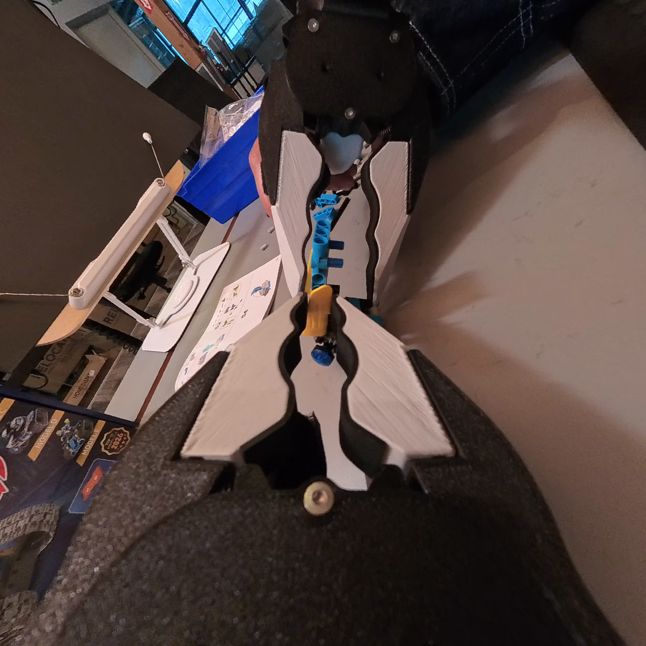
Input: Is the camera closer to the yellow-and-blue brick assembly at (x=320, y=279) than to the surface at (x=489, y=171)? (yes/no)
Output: Yes.
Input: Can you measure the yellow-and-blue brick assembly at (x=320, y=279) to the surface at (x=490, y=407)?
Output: 4.1 inches.
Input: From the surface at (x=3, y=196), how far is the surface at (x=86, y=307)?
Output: 6.0 inches.
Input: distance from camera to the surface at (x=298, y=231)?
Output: 6.5 inches.
